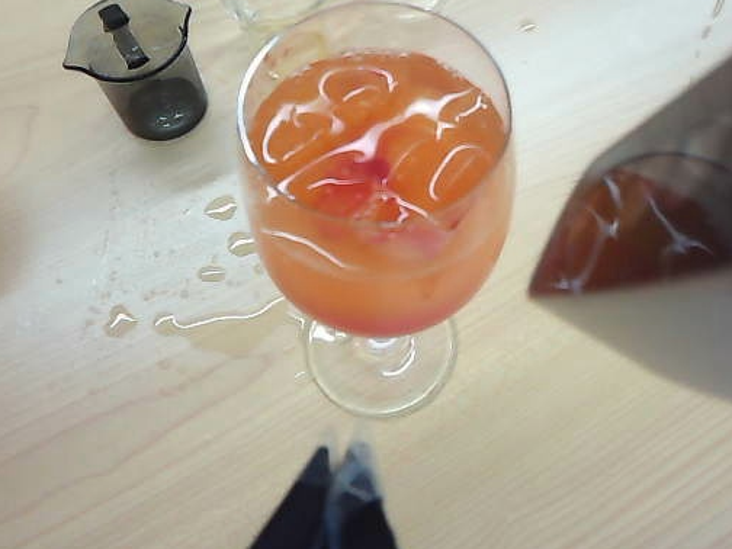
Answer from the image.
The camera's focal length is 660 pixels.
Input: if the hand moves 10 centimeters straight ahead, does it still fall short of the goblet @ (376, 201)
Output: No.
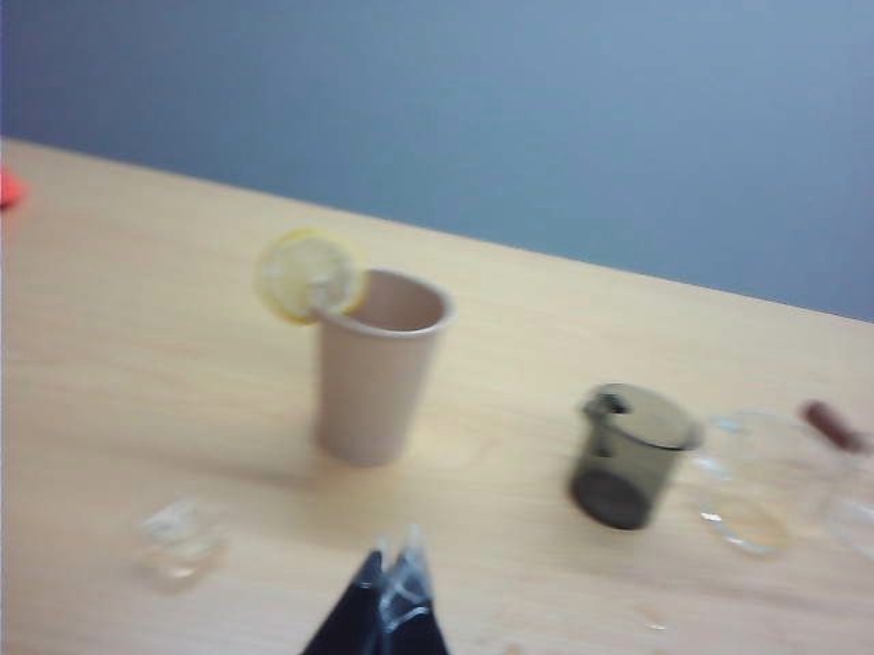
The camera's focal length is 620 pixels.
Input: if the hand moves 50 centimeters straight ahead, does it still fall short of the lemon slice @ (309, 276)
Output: No.
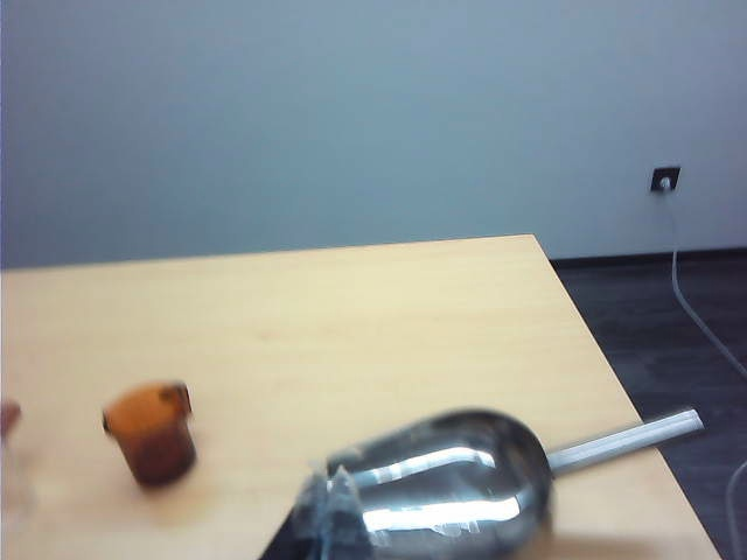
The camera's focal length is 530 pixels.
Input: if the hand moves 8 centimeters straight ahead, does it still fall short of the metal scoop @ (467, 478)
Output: Yes.
